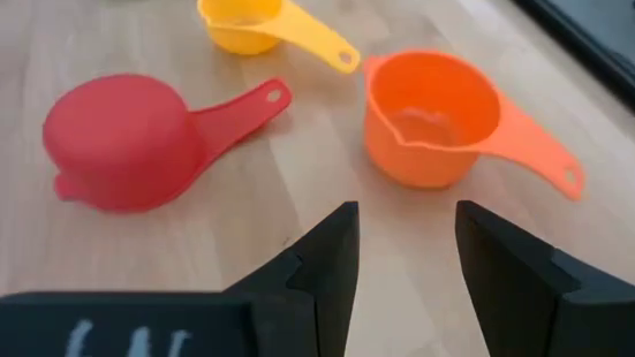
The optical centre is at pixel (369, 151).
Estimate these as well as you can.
(1) To reach the handle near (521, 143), what x, y, z offset in cm should be added to the fingertip position? Axes are the camera's: x right, y down, z forward.
Solution: [7.6, -2.4, 10.4]
